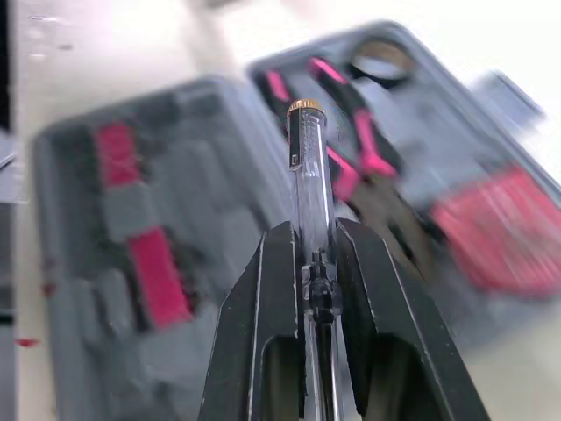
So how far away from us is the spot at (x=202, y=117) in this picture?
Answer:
About 20.8 centimetres.
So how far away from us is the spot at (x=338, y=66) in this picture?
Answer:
21.5 centimetres from the camera.
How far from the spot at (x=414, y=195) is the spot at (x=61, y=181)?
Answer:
It's about 19.0 centimetres.
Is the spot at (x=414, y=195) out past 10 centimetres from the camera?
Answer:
Yes
